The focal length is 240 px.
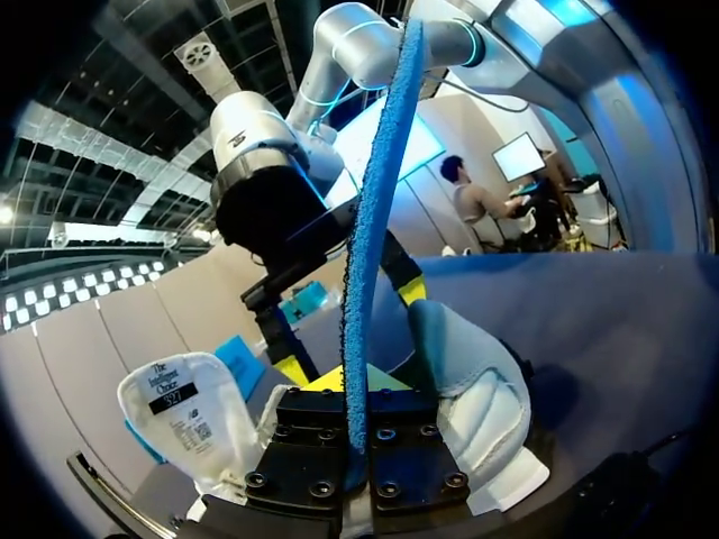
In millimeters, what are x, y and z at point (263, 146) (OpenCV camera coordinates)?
(-86, -117, 181)

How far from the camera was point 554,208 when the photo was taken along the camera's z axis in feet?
5.139

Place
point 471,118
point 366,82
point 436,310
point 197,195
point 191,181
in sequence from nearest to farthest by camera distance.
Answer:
point 436,310 < point 366,82 < point 471,118 < point 191,181 < point 197,195

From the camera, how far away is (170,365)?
4.04 inches

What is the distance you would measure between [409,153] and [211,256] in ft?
8.168

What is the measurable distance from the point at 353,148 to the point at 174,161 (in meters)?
4.205

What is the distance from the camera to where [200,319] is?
2.136 metres

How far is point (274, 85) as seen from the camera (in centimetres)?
354.3

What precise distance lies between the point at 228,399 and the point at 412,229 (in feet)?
6.870

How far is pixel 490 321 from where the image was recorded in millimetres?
250

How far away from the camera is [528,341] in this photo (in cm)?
17.5

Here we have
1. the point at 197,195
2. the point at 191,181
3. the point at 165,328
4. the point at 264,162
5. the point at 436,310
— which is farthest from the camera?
the point at 197,195

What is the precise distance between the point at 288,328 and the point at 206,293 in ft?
8.928

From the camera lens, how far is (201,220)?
561.0 centimetres

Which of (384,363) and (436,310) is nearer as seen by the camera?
(436,310)

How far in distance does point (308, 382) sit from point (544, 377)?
0.180m

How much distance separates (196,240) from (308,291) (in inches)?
241.70

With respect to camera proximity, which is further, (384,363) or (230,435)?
(384,363)

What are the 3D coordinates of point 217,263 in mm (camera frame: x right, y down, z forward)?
(-1708, -143, 2536)

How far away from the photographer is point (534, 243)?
1.695 metres

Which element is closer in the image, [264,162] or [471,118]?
[264,162]

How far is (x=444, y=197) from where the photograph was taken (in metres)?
1.861

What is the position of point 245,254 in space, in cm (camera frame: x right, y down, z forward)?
(-125.8, -23.3, 245.3)
